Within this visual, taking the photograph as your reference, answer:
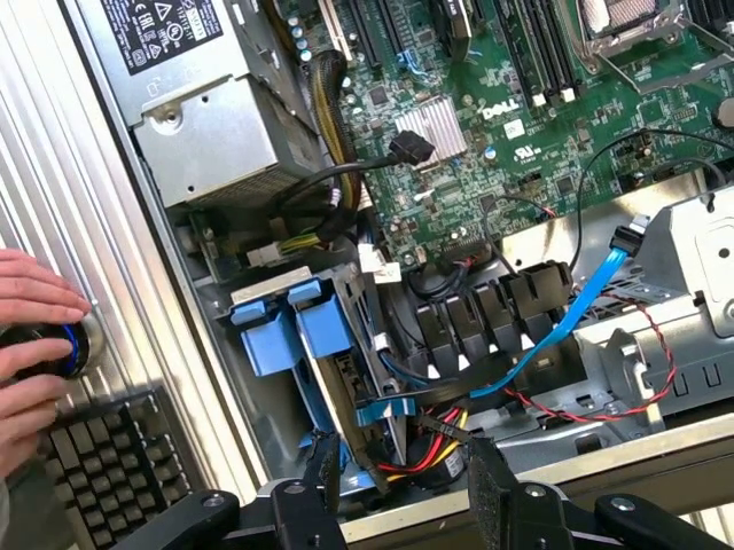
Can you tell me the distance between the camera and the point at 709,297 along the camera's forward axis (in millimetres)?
264

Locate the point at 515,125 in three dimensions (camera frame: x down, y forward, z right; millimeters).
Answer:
(-118, 341, 113)

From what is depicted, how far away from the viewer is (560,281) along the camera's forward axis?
279 millimetres

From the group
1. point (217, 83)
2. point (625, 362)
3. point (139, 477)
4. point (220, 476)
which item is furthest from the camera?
point (220, 476)

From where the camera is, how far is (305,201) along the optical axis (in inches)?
13.38

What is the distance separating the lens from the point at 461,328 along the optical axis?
0.288 meters

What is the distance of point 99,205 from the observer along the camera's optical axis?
40.7 centimetres

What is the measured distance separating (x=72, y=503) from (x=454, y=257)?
40.5 centimetres

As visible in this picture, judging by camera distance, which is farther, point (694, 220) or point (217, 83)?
point (694, 220)

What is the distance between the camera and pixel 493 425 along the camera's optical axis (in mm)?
285

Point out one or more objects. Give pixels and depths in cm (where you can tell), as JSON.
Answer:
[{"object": "keyboard", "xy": [103, 448], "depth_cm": 39.4}, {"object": "blue cable", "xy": [574, 311]}]

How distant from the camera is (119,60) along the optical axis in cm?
21.5

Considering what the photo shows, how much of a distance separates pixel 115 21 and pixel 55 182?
256 mm

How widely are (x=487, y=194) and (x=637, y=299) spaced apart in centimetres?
12.8

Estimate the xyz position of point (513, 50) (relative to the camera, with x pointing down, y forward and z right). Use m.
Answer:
(-0.170, 0.331, 0.109)

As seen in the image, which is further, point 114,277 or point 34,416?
point 114,277

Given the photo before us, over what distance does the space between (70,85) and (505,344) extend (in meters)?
0.423

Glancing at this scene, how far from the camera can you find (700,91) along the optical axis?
32.6cm
